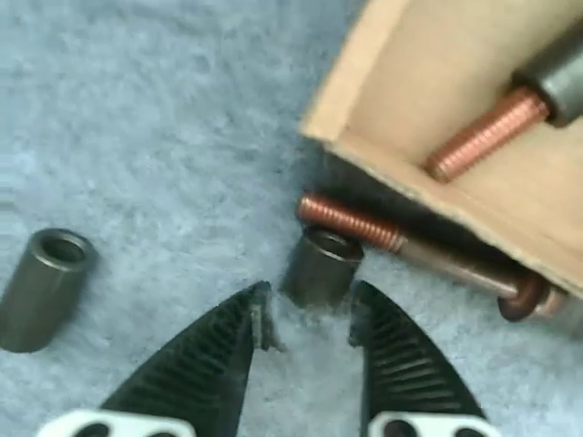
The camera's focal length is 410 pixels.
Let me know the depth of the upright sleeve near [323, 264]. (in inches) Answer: 4.2 inches
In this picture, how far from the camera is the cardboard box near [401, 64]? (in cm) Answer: 10.1 centimeters
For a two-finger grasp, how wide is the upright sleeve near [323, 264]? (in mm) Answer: 18 millimeters
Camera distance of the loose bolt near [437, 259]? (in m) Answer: 0.110 meters
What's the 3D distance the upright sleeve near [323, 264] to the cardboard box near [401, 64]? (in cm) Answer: 5.4 centimeters
